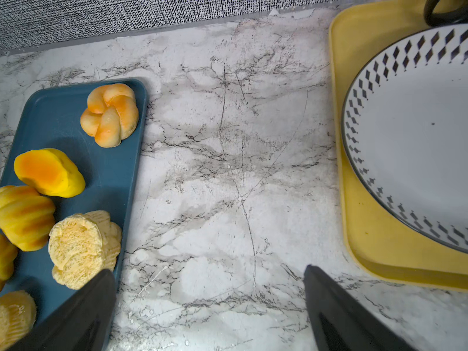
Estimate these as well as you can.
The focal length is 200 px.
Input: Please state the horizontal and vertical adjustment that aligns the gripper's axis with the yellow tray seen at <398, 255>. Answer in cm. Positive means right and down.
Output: [18.6, 6.9]
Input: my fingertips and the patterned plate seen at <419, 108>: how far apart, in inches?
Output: 11.1
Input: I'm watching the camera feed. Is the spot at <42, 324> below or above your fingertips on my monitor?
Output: below
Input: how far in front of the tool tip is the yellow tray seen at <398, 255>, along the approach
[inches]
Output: 3.1
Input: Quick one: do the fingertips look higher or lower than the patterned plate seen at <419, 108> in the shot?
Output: lower
